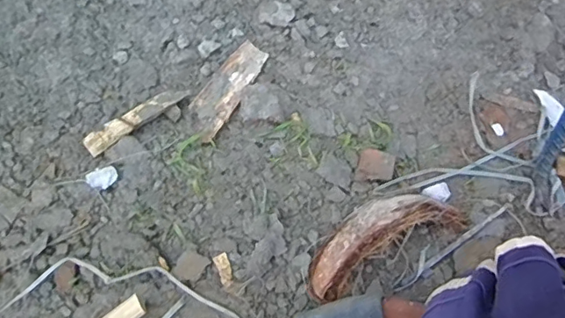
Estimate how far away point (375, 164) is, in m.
0.697
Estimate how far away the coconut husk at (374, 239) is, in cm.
63.4
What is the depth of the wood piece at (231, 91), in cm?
77.3
